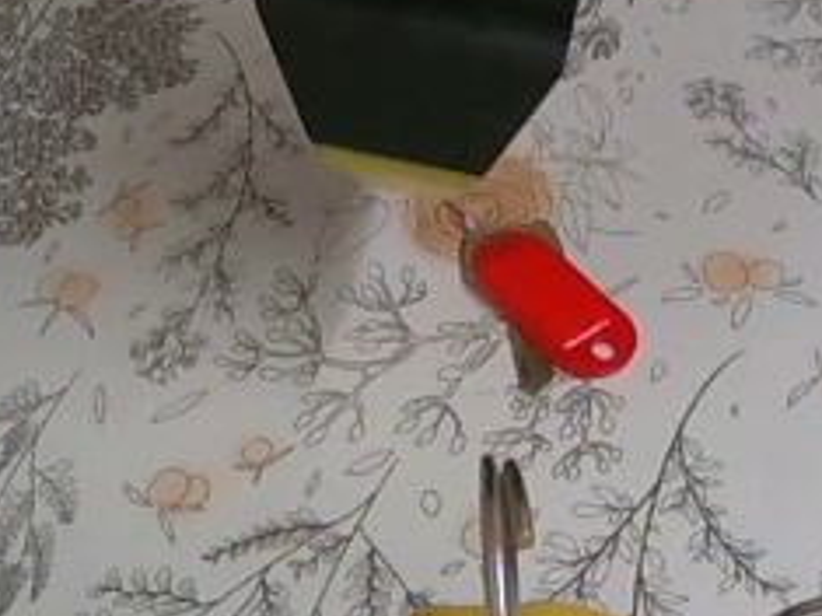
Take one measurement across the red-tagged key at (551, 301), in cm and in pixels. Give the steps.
Real size ~ 2.2 cm
Opposite edges: (518, 333), (581, 273)
Apparent size = sqrt((581 - 518)**2 + (333 - 273)**2) = 87 px
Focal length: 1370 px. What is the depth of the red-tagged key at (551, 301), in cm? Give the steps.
Distance = focal length * real size / apparent size = 1370 * 2.2 / 87 = 34.6 cm
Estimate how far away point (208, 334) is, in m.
0.329
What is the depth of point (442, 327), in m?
0.328
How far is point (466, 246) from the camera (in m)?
0.347
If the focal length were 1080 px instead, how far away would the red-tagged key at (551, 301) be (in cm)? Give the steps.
Distance = focal length * real size / apparent size = 1080 * 2.2 / 87 = 27.3 cm
